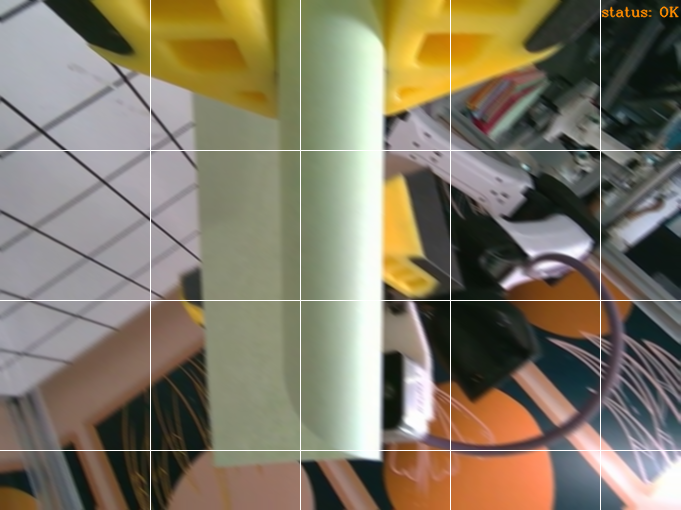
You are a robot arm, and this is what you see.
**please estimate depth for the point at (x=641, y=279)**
around 73.1cm

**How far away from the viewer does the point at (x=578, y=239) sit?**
around 48.3cm

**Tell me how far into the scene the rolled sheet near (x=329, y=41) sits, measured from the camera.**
around 5.9cm

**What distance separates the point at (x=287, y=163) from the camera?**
around 6.3cm

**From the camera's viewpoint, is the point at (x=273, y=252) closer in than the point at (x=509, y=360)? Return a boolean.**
true

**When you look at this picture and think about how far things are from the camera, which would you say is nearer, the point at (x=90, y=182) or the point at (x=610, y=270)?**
the point at (x=90, y=182)

